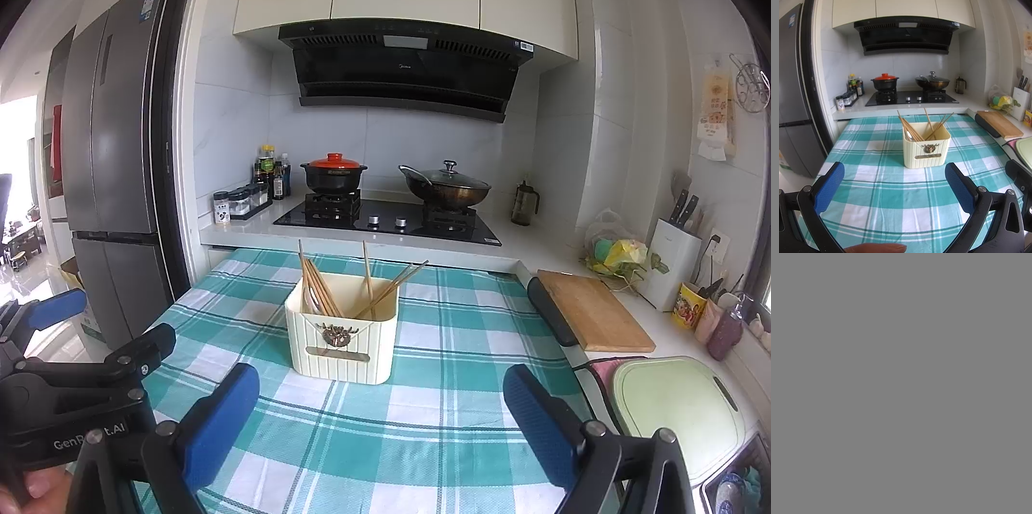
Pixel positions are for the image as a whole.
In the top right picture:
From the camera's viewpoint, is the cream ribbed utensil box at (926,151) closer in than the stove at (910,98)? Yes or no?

yes

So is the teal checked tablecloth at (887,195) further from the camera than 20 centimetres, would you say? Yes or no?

yes

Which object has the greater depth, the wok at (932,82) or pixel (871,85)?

pixel (871,85)

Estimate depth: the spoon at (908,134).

approximately 45.7 centimetres

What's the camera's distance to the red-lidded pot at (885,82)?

approximately 93.3 centimetres

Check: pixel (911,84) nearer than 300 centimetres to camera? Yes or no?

yes

